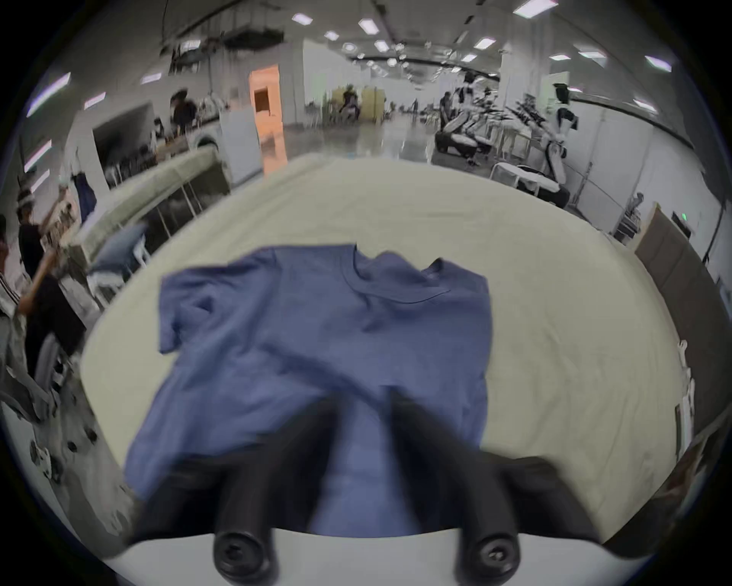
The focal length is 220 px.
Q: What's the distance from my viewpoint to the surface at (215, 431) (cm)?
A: 15.5 centimetres
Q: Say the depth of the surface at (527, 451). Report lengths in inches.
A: 6.0 inches
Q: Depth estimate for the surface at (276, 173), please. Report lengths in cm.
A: 66.1 centimetres
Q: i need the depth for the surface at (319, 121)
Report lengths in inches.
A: 202.3 inches
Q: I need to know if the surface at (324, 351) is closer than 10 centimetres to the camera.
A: No
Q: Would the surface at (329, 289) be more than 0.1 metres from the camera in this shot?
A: Yes
